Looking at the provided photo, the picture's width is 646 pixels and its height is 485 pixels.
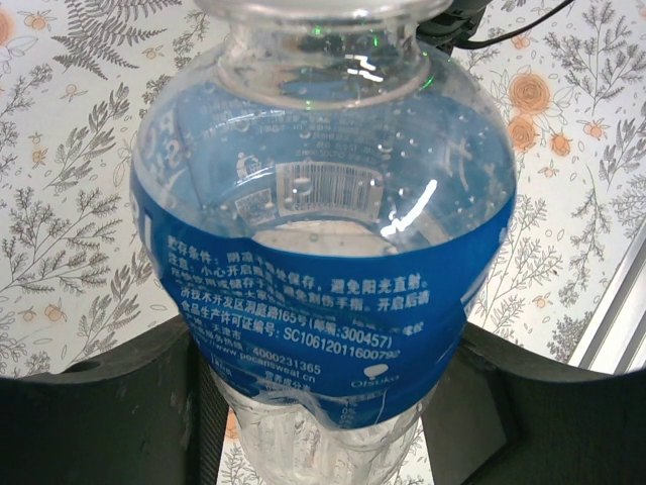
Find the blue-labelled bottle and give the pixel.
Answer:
(323,293)

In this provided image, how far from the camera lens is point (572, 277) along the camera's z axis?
34.5 centimetres

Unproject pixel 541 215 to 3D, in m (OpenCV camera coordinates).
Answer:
(0.199, -0.025, 0.351)

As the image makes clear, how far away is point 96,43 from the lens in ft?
1.126

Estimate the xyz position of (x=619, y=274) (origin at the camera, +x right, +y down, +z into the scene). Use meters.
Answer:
(0.267, 0.028, 0.349)

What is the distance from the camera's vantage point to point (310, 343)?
5.2cm

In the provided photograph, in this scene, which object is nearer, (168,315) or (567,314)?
(168,315)

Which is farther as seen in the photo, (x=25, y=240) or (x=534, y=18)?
(x=534, y=18)

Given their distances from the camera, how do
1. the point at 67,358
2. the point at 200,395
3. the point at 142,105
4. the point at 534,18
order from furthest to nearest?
the point at 534,18, the point at 142,105, the point at 67,358, the point at 200,395

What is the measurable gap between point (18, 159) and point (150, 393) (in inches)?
13.73

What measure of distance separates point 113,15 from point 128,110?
0.091 m

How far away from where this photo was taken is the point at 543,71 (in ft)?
1.212

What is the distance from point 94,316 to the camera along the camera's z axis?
31.4cm

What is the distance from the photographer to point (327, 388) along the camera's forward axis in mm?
56

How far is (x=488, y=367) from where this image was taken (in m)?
0.073

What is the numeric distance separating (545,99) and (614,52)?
89mm

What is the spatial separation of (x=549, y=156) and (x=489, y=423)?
360 mm

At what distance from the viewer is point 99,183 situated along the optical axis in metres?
0.328
